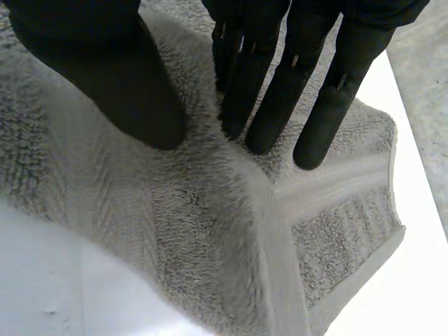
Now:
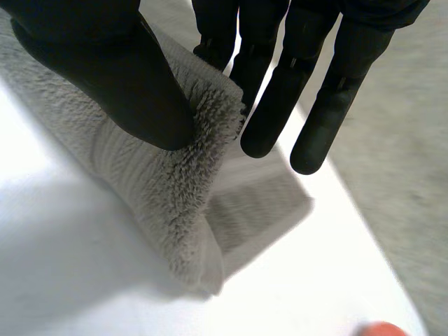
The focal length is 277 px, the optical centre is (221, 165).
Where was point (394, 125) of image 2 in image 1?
out of view
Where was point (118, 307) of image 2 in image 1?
out of view
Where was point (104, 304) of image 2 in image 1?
out of view
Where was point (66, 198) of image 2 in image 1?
[22, 226]
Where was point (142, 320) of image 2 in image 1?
out of view
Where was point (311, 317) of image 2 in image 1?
out of view
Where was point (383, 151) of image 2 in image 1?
out of view
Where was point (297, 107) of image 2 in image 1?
[402, 105]
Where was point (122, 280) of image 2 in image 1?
out of view
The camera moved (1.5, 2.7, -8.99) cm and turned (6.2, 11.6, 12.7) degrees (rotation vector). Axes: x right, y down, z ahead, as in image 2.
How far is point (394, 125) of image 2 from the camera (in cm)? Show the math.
Same point in image 1: out of view, so can't triangulate
Estimated depth ≈ 54.0 cm
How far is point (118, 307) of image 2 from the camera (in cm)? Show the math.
Same point in image 1: out of view, so can't triangulate
Estimated depth ≈ 15.6 cm
